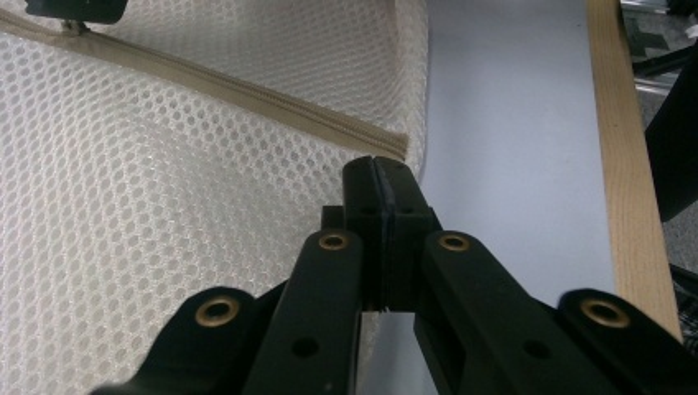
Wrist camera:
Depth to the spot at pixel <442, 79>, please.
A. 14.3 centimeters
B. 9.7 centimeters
A. 14.3 centimeters

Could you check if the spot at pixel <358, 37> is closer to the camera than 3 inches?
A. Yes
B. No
B. No

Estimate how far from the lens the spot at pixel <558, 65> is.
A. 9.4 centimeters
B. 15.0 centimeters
B. 15.0 centimeters

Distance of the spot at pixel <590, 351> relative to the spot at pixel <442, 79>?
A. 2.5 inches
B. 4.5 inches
B. 4.5 inches

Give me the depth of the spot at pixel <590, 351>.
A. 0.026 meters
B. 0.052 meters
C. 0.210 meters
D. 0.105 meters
B. 0.052 meters

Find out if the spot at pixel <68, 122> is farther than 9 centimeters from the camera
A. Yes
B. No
A. Yes

